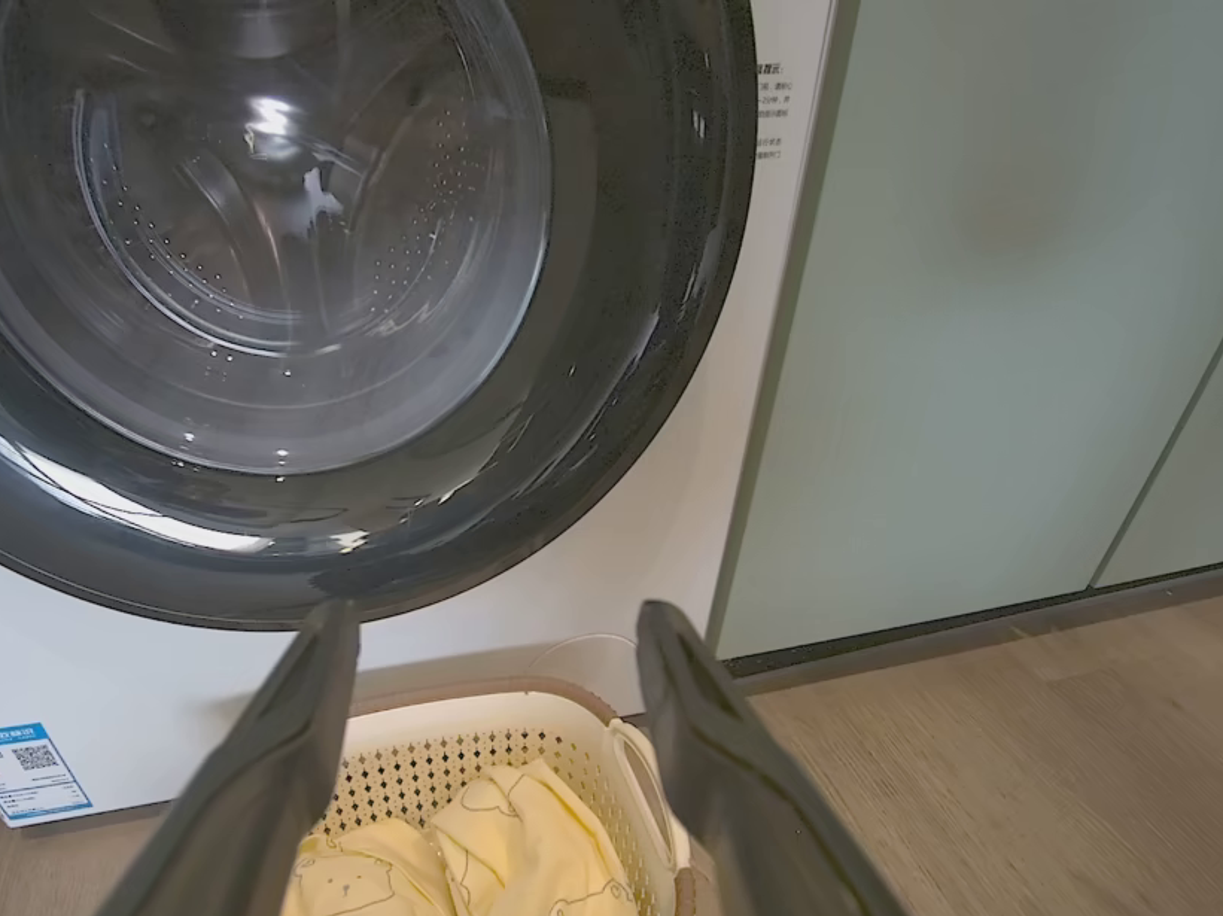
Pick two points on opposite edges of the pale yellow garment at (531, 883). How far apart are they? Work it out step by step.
Actual size ≈ 11.5 cm
Endpoints: (457, 912), (614, 852)
Apparent size = sqrt((614 - 457)^2 + (912 - 852)^2) = 168 px
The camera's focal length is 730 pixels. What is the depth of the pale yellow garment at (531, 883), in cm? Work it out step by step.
Distance = focal length * actual size / apparent size = 730 * 11.5 / 168 = 50.0 cm
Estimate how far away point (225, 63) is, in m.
0.337
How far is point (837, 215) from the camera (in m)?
0.424
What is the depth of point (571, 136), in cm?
35.4
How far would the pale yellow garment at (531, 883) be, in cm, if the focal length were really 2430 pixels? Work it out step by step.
Distance = focal length * actual size / apparent size = 2430 * 11.5 / 168 = 166.3 cm
